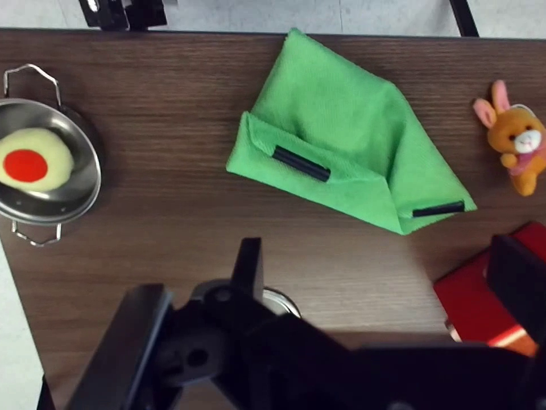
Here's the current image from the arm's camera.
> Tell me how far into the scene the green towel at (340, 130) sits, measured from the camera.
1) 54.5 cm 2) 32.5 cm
2) 32.5 cm
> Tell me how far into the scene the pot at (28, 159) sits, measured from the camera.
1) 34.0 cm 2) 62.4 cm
1) 34.0 cm
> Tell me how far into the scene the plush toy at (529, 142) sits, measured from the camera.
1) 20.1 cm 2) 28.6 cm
2) 28.6 cm
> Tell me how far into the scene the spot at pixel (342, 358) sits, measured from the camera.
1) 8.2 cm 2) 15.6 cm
1) 8.2 cm
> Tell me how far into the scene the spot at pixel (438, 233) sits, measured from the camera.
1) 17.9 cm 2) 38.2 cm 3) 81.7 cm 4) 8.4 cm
2) 38.2 cm
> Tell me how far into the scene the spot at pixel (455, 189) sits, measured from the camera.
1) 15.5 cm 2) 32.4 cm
2) 32.4 cm
